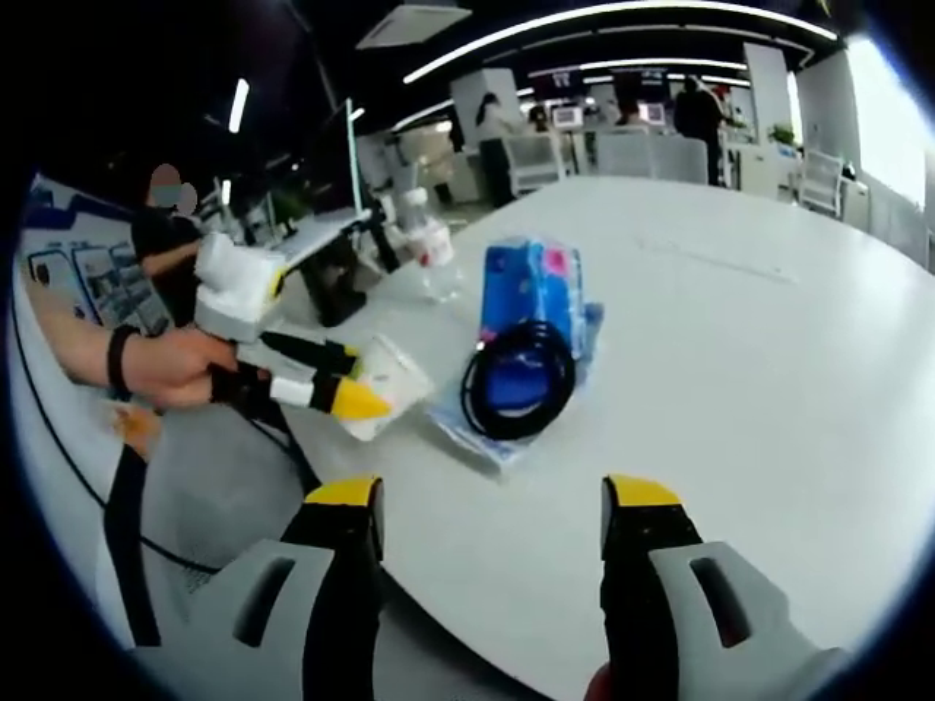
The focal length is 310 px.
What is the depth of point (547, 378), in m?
0.275
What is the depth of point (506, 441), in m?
0.247
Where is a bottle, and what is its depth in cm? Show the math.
Pixel: (427, 232)
Endpoints: (412, 251), (451, 238)
Apparent size = √((451 - 412)² + (251 - 238)²) = 41 px
Actual size ≈ 5.9 cm
Depth = focal length · actual size / apparent size = 310 · 5.9 / 41 = 44.6 cm
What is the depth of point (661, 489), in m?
0.078
